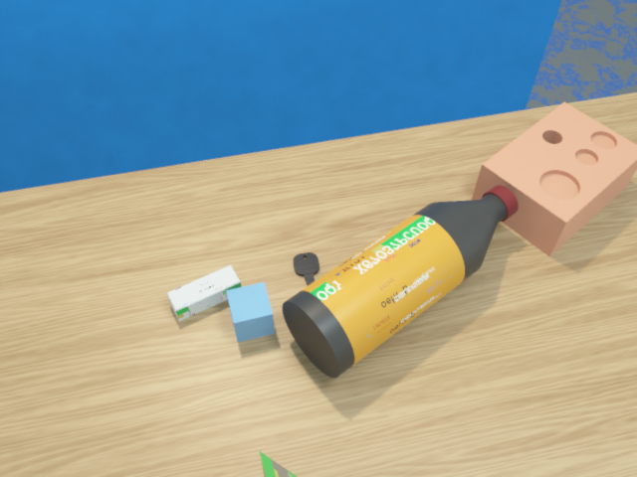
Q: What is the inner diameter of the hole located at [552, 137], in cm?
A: 1.8
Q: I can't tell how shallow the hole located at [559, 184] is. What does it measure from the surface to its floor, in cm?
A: 0.5
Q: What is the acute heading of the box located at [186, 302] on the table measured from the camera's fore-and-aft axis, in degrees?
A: 60
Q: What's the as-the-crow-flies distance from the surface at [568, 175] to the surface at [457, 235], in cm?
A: 14.1
